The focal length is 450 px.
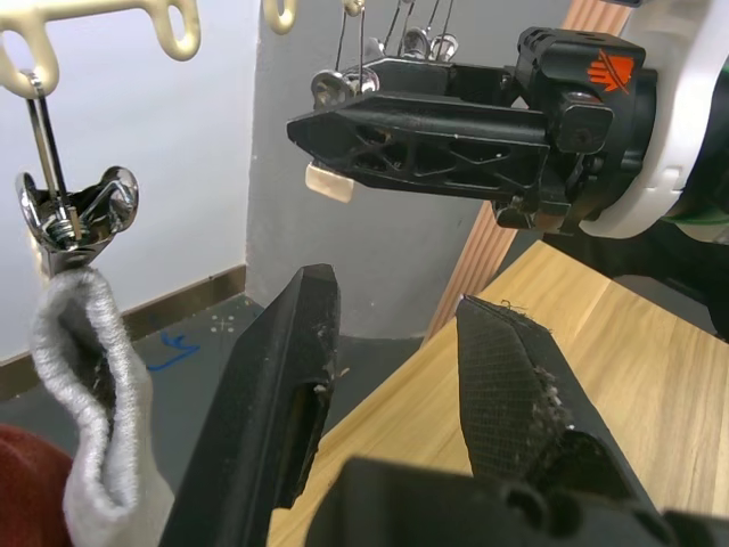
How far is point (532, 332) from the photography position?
7.9cm

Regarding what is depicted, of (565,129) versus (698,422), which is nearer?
(565,129)

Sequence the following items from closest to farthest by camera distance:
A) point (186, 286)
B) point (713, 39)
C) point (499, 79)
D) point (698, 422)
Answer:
point (713, 39), point (499, 79), point (698, 422), point (186, 286)

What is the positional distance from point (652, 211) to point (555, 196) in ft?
0.090

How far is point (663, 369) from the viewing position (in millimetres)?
376

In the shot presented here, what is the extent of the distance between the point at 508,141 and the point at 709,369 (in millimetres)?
382

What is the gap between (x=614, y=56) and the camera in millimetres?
112

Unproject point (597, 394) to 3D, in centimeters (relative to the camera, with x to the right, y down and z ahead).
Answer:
(19.1, 9.8, 36.0)

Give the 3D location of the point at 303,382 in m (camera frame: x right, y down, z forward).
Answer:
(-0.009, 0.015, 0.063)

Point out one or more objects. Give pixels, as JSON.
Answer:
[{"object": "hanging grey sock", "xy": [97, 377]}]

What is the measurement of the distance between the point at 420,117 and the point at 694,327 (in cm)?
43.3

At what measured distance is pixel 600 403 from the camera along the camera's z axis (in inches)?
13.91

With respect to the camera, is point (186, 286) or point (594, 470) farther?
point (186, 286)

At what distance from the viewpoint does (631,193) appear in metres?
0.124

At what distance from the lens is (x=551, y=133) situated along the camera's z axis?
11.3 cm

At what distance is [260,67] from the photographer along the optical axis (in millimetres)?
871

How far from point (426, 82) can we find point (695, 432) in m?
0.339

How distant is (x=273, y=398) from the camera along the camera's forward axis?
2.39 inches
